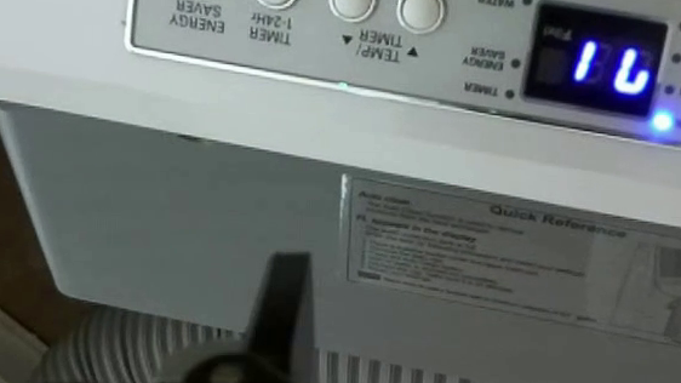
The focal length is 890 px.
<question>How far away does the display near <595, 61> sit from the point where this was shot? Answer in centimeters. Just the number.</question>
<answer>28</answer>
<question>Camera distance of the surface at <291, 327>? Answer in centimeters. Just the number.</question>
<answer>13</answer>
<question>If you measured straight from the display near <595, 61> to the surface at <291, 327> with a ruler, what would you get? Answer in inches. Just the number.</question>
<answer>7</answer>
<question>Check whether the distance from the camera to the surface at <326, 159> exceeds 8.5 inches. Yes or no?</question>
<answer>yes</answer>
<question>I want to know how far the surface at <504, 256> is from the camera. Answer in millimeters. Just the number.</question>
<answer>337</answer>
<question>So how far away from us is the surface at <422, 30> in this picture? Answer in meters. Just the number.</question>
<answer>0.28</answer>
